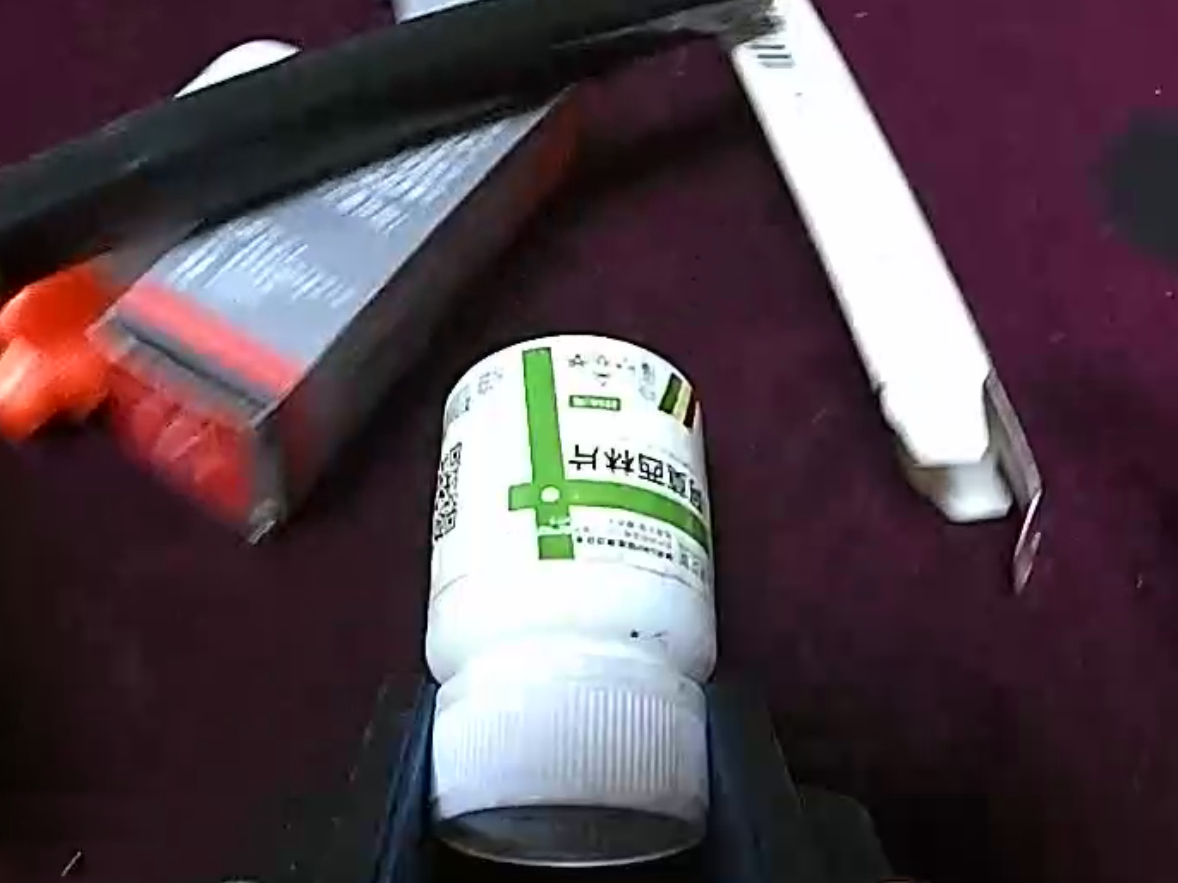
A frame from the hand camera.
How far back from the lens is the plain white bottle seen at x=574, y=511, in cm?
About 11.5 centimeters
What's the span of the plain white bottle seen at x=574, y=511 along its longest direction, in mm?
About 61 millimeters
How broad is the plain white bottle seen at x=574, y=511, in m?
About 0.032 meters
